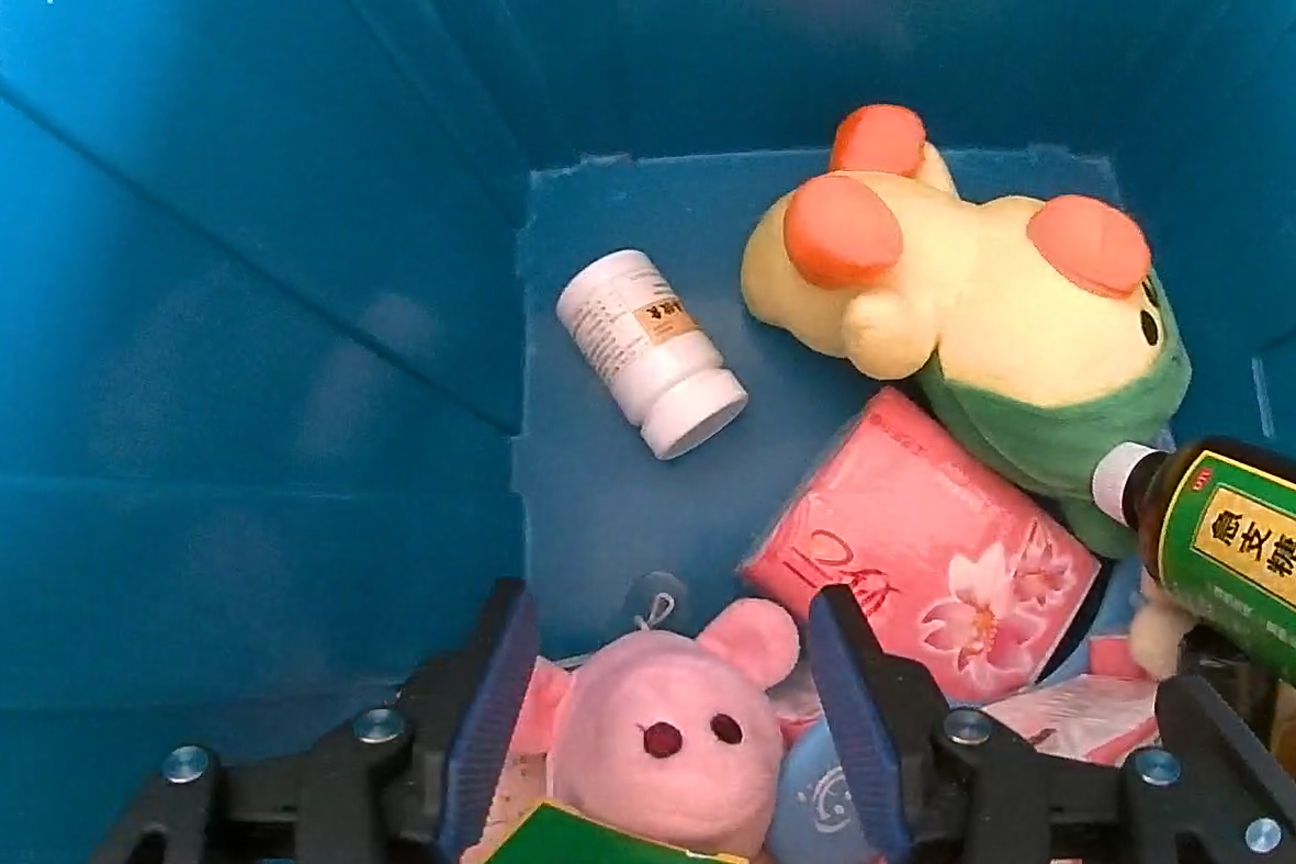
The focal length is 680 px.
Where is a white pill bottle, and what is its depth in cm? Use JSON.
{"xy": [653, 350], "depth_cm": 23.6}
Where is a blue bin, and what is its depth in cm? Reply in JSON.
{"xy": [227, 229], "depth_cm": 12.1}
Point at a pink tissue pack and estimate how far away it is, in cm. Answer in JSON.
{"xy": [923, 550], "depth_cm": 21.2}
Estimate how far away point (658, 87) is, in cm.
24.7
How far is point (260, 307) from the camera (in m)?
0.13
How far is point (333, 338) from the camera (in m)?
0.16
